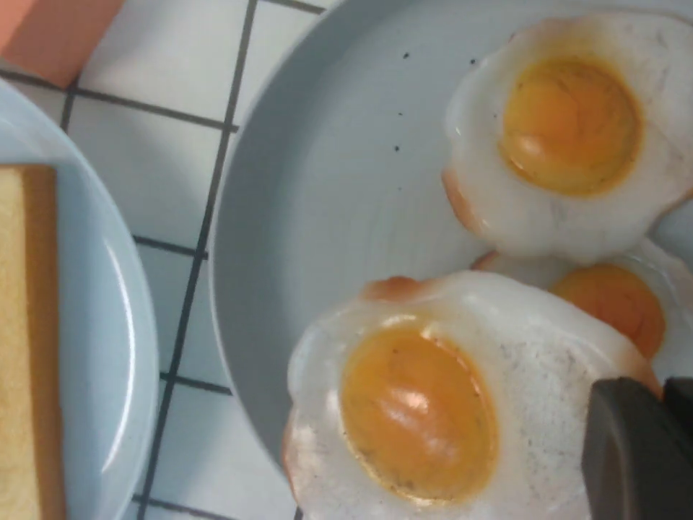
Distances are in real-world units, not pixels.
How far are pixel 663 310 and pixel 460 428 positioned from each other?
0.101m

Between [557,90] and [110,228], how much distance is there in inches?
5.35

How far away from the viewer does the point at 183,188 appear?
0.211 meters

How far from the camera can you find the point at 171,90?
0.211 meters

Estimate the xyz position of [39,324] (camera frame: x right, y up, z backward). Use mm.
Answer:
(-90, -19, -199)

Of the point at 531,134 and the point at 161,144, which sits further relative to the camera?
the point at 161,144

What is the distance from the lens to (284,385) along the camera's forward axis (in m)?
0.205

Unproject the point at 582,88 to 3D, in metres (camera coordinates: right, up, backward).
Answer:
(0.068, 0.050, -0.187)

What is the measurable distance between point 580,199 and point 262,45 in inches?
4.26

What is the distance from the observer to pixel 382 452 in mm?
134

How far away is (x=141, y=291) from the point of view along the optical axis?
0.636 feet

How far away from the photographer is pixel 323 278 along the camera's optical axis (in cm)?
20.4

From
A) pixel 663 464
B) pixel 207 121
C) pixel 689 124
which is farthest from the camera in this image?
pixel 207 121

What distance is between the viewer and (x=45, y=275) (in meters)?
0.202

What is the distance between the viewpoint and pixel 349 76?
0.645 feet

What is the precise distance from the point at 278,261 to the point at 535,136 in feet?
0.281

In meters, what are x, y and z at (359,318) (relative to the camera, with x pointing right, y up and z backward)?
(0.003, -0.012, -0.137)

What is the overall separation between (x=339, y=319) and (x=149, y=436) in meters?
0.089

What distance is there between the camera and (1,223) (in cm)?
19.4

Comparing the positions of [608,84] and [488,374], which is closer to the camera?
[488,374]

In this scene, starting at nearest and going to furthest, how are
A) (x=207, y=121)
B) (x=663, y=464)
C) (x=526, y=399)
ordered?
(x=663, y=464) → (x=526, y=399) → (x=207, y=121)

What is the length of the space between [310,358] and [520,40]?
4.54 inches

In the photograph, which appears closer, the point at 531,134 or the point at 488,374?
the point at 488,374
